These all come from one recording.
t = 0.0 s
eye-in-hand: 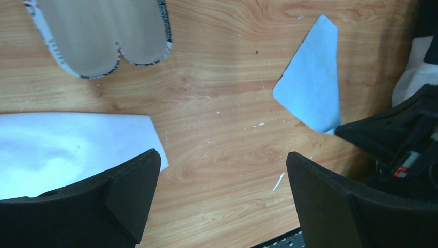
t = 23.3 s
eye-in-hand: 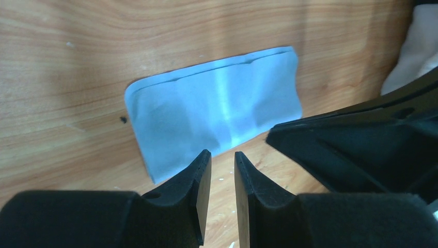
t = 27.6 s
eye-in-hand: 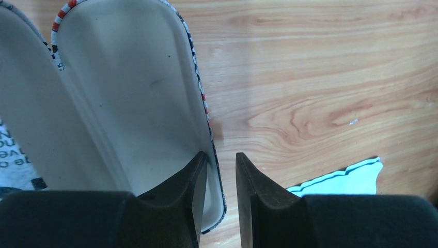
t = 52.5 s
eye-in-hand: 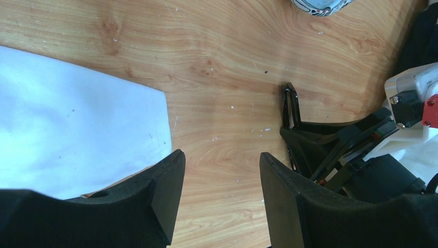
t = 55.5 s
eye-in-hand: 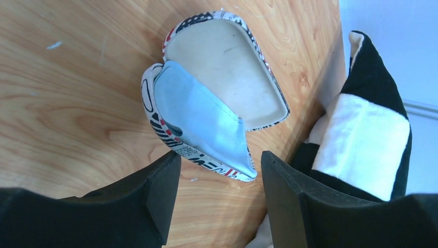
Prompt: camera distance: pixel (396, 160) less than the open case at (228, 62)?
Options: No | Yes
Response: No

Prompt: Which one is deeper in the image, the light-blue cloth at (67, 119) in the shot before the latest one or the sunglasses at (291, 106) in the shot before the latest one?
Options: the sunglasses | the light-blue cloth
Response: the sunglasses

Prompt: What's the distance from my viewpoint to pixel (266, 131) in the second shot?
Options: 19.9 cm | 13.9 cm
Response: 19.9 cm

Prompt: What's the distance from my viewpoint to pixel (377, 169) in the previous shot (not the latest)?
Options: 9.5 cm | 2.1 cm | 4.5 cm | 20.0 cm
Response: 20.0 cm

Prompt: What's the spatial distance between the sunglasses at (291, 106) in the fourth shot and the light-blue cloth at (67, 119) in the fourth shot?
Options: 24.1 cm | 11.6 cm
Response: 24.1 cm

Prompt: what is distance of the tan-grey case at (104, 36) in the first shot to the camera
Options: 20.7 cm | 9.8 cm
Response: 20.7 cm

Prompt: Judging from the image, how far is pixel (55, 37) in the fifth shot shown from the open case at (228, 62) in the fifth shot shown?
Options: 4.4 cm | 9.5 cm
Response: 9.5 cm

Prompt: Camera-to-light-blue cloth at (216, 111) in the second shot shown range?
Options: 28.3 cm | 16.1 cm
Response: 16.1 cm

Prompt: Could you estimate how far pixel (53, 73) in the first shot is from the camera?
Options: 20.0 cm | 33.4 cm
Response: 20.0 cm

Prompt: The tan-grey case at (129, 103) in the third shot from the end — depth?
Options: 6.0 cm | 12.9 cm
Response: 12.9 cm

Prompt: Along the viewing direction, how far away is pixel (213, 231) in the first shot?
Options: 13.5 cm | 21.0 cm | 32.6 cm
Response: 32.6 cm

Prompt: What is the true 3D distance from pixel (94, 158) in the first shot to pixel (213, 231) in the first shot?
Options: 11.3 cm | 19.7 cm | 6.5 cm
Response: 19.7 cm

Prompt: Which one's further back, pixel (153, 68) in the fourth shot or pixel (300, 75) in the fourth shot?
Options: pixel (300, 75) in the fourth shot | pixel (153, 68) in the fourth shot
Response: pixel (300, 75) in the fourth shot

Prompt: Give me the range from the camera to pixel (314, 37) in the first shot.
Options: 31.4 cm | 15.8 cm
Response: 31.4 cm

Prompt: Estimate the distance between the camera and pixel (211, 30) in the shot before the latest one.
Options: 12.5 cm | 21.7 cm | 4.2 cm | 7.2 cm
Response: 21.7 cm

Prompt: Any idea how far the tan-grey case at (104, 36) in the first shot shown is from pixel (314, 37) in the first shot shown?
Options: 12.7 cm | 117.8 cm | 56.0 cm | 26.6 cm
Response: 26.6 cm

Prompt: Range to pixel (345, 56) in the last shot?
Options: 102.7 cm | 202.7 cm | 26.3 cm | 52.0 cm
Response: 52.0 cm

